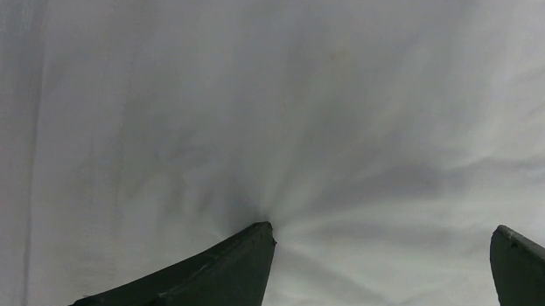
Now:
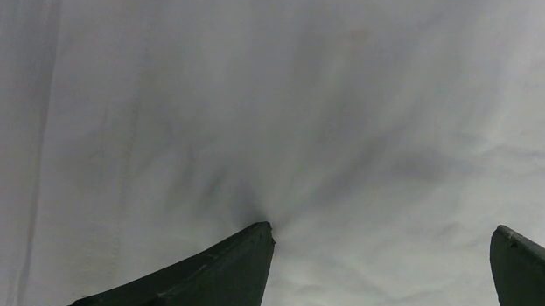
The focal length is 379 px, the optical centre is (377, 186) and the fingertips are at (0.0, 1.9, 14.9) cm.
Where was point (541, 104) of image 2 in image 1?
[524, 116]
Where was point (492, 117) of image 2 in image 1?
[477, 129]
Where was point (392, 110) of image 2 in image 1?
[378, 125]
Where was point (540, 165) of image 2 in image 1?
[527, 172]
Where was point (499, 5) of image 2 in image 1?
[478, 24]
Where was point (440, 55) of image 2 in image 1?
[423, 73]
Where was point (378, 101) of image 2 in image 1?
[365, 116]
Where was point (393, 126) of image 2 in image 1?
[380, 140]
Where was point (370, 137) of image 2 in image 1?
[359, 149]
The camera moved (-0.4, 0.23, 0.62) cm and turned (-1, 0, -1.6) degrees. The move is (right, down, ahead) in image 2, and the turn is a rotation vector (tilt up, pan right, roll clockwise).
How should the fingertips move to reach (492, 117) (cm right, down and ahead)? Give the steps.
In image 1: (477, 129)
Lens distortion: small
Corrected for the turn = (477, 129) rotated by (1, 0, 1.6) degrees = (479, 125)
Shift in x = 479 - 492 = -13 px
Pixels from centre = 479 - 377 = 102 px
Depth = (focal length * move right - pixels from centre * move ahead) / shift = (379 * (-0.4) - 102 * 0.62) / (-13) = (-151.6 - 63.24) / (-13) = -214.84 / (-13) = 16.5 cm
Right of the camera = (x - centre x) * depth / focal length = (492 - 377) * 16.5 / 379 = 5.0 cm
Down from the camera = (y - centre y) * depth / focal length = (117 - 186) * 16.5 / 379 = -3.0 cm
Offset = (right, down, depth) - fingertips = (5.0, -3.0, 16.5) - (0.0, 1.9, 14.9) = (5.0, -4.9, 1.6) cm
Between the fingers? no
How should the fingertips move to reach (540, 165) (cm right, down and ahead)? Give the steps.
In image 1: (527, 172)
Lens distortion: small, but the parallax is too slight for a reliable depth
Depth: about 19.1 cm
Right of the camera = (x - centre x) * depth / focal length = (540 - 377) * 19.1 / 379 = 8.2 cm
Down from the camera = (y - centre y) * depth / focal length = (165 - 186) * 19.1 / 379 = -1.1 cm
Offset = (right, down, depth) - fingertips = (8.2, -1.1, 19.1) - (0.0, 1.9, 14.9) = (8.2, -3.0, 4.2) cm
Between the fingers? no
